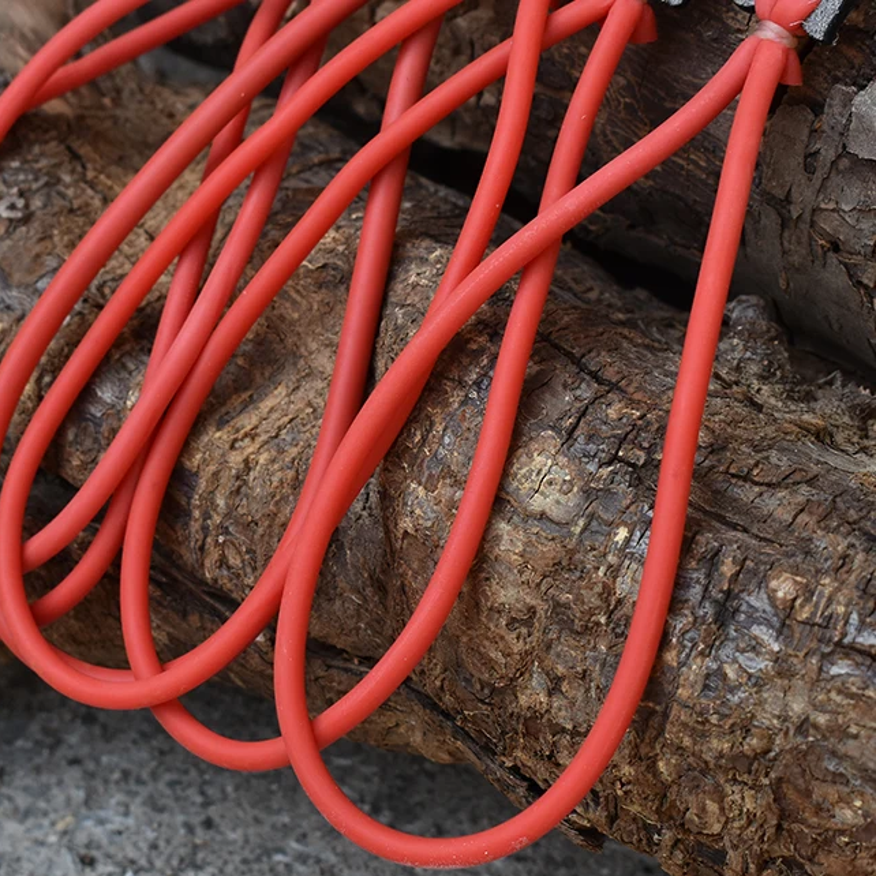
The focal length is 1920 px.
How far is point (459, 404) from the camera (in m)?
0.30
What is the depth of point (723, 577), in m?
0.28
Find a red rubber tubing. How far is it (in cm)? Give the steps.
Position in the image: (650, 580)
Edges: (363, 846), (786, 48)
Apparent size = √((786 - 363)² + (846 - 48)²) = 903 px
True size ≈ 13.0 cm
Depth = focal length · true size / apparent size = 1920 · 13.0 / 903 = 27.6 cm
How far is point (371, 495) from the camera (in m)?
0.30
